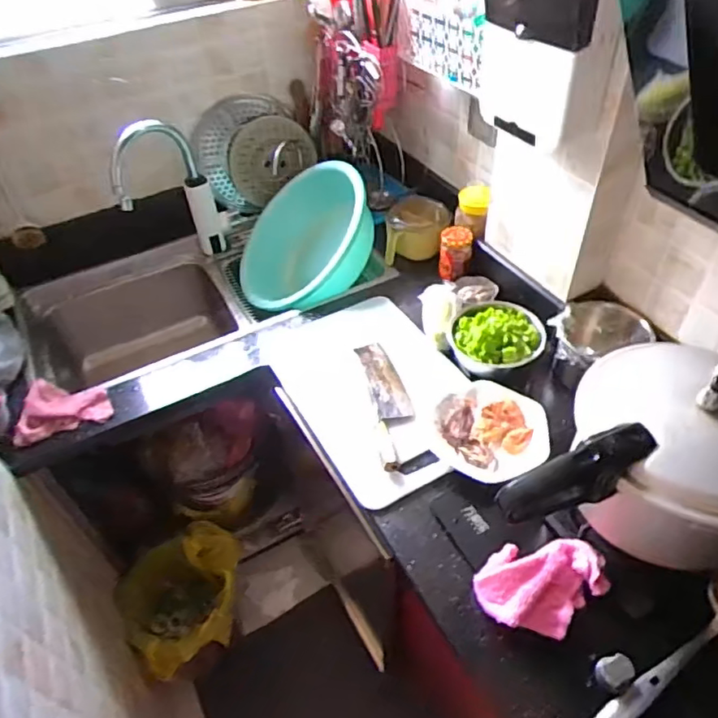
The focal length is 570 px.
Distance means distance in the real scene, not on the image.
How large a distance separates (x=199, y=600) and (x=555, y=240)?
3.762 ft

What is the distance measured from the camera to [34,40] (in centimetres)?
118.8

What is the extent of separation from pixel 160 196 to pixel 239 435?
592 mm

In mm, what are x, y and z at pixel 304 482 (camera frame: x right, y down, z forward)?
(-149, 340, 1581)

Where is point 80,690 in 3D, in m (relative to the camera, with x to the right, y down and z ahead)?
(-0.479, 0.569, 0.980)

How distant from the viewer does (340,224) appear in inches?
57.63

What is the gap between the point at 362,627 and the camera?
4.758 ft

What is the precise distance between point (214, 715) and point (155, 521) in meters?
0.552

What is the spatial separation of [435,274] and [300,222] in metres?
0.377

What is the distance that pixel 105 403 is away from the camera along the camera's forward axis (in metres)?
1.070

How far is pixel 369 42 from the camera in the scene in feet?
3.853

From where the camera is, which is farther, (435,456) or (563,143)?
(435,456)

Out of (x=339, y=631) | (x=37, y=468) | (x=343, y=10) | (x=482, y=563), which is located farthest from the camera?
(x=339, y=631)

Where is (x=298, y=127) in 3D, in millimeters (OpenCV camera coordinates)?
(-152, -584, 1439)

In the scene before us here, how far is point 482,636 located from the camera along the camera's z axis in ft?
2.519

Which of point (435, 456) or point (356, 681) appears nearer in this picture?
point (435, 456)

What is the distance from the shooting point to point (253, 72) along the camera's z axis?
1.391 m

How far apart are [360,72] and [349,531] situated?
1.166 m

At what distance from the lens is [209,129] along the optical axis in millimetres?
1339

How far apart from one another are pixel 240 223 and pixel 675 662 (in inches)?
47.89

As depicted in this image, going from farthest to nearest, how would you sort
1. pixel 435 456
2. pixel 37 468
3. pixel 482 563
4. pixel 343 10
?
1. pixel 343 10
2. pixel 37 468
3. pixel 435 456
4. pixel 482 563

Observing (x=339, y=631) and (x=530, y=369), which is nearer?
(x=530, y=369)

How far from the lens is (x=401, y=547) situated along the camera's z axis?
2.825 ft
